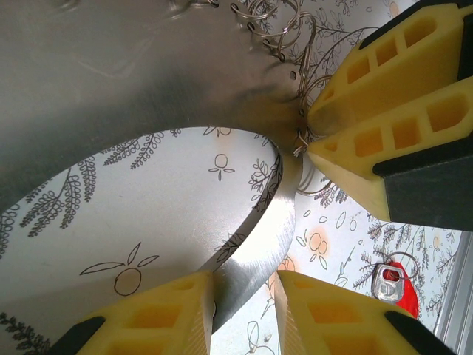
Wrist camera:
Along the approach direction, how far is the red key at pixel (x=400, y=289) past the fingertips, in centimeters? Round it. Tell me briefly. 6 cm forward.
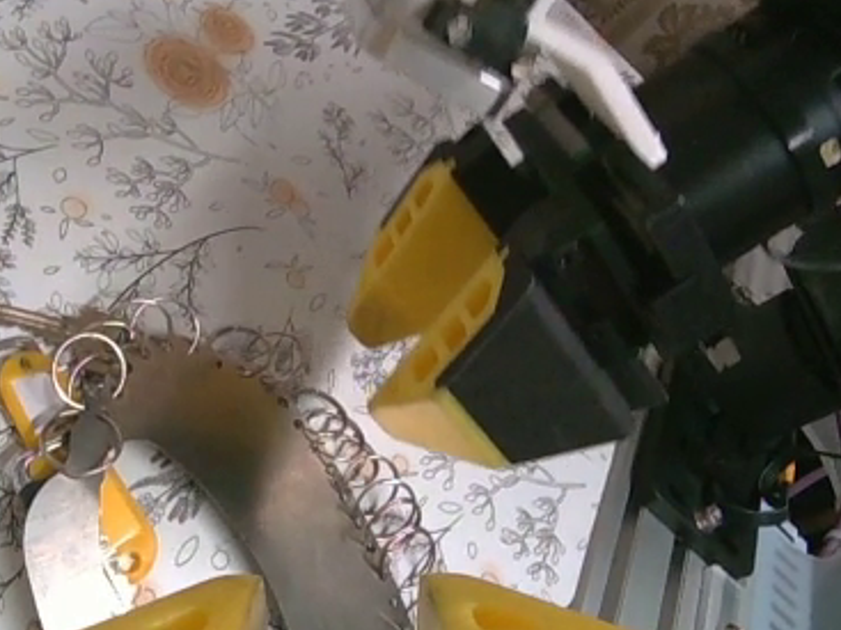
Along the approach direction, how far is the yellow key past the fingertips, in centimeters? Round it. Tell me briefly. 13 cm forward.
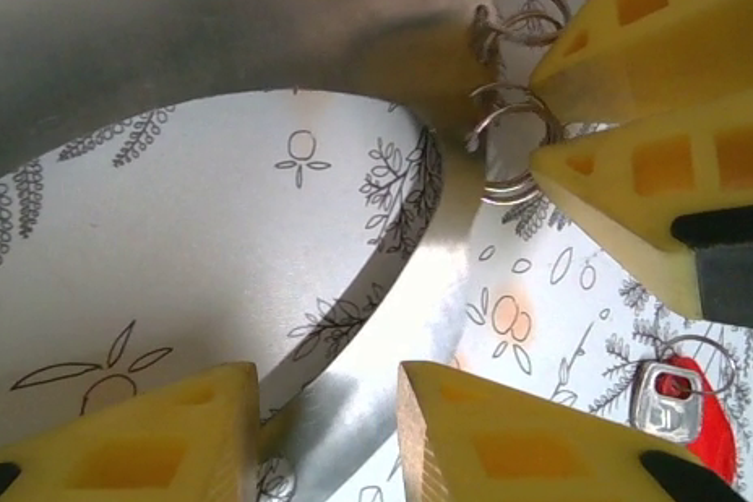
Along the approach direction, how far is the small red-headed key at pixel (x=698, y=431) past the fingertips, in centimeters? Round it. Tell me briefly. 5 cm forward.
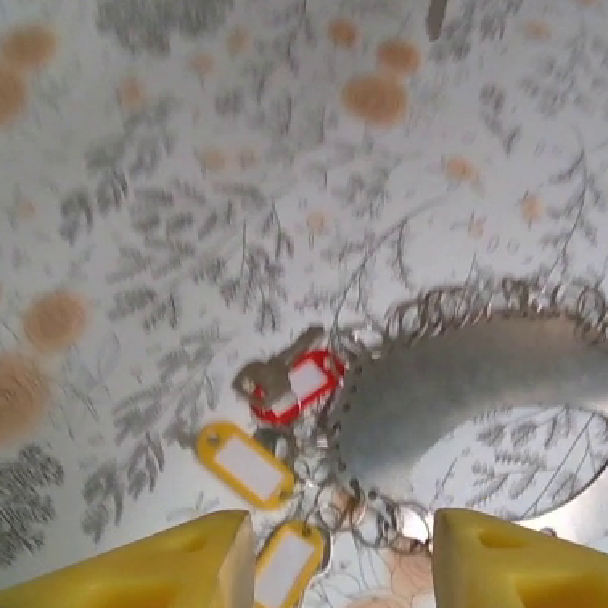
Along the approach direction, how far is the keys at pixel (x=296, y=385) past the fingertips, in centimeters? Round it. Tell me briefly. 18 cm forward.
